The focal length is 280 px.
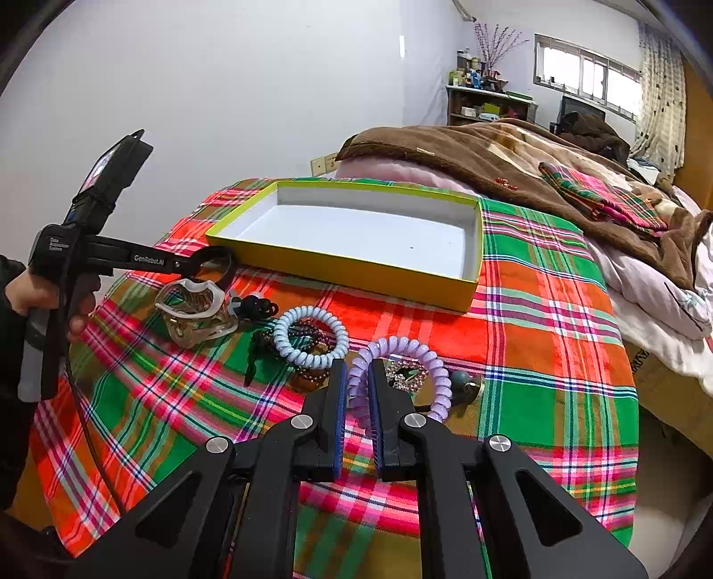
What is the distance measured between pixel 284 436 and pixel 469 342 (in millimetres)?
156

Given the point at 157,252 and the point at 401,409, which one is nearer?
the point at 401,409

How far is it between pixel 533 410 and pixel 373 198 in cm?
29.3

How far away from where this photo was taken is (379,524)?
0.11 meters

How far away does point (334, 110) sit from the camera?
44.05 inches

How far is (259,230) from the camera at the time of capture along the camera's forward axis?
0.32 metres

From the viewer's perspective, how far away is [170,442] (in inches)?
5.44

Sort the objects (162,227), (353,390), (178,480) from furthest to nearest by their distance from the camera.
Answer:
(162,227)
(353,390)
(178,480)

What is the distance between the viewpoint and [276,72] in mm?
802

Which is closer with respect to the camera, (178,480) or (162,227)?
(178,480)

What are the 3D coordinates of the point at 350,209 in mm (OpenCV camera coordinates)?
(-5, -114, 339)

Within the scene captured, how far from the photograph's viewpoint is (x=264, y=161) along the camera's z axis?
100.6cm

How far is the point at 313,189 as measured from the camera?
358 mm

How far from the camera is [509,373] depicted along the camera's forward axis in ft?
0.53

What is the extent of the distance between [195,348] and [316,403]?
16.5cm

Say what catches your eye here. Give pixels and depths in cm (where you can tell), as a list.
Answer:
- brown blanket (512, 156): 60.3 cm
- clear shell-like bangle (195, 307)
- grey bead (461, 380): 15.7 cm
- light blue spiral tie (311, 336)
- lilac spiral hair tie (401, 351)

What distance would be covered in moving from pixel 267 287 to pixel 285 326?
0.08 metres

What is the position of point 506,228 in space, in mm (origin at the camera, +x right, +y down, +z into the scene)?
(186, -86, 291)
